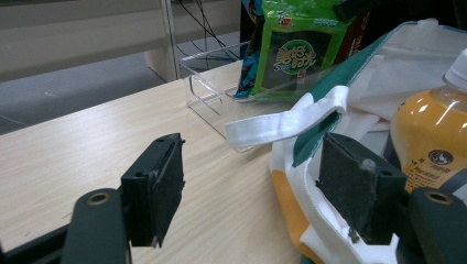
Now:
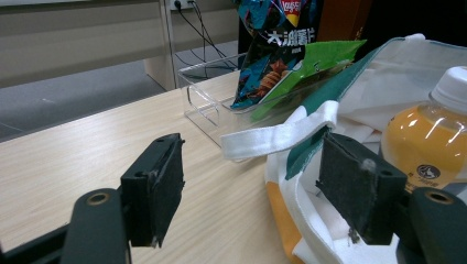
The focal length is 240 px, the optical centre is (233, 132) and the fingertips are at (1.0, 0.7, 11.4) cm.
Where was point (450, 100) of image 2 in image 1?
[465, 82]
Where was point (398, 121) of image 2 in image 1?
[408, 106]
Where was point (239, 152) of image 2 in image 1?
[244, 139]
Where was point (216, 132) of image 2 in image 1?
[220, 122]
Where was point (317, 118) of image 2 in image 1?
[326, 103]
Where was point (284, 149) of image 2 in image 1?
[291, 135]
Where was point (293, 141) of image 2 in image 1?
[301, 127]
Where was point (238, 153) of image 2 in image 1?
[243, 141]
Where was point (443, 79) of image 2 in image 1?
[458, 60]
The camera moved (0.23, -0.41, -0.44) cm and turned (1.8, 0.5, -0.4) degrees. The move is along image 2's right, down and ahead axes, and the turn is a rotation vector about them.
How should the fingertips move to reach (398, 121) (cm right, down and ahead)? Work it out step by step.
Match in image 1: (408, 106)
Lens distortion: small
Corrected for the turn = (408, 106) rotated by (-1.8, -0.5, 0.4) degrees = (404, 115)
Shift in x = 404 - 398 = 6 px, too small to triangulate
Estimated depth ≈ 16.9 cm
Right of the camera = (x - centre x) · depth / focal length = (398 - 233) · 16.9 / 240 = 11.6 cm
Down from the camera = (y - centre y) · depth / focal length = (121 - 132) · 16.9 / 240 = -0.8 cm
Offset = (right, down, depth) - fingertips = (11.6, -0.8, 16.9) - (1.0, 0.7, 11.4) = (10.6, -1.5, 5.5) cm
Would closing now pinch that exact spot? no
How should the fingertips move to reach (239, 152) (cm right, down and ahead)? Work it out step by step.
Match in image 1: (244, 139)
Lens distortion: small
Corrected for the turn = (244, 139) rotated by (-1.8, -0.5, 0.4) degrees = (242, 147)
Shift in y = 147 - 152 = -5 px, too small to triangulate
Estimated depth ≈ 21.1 cm
Right of the camera = (x - centre x) · depth / focal length = (239 - 233) · 21.1 / 240 = 0.5 cm
Down from the camera = (y - centre y) · depth / focal length = (152 - 132) · 21.1 / 240 = 1.8 cm
Offset = (right, down, depth) - fingertips = (0.5, 1.8, 21.1) - (1.0, 0.7, 11.4) = (-0.5, 1.1, 9.7) cm
Would closing now pinch that exact spot? no
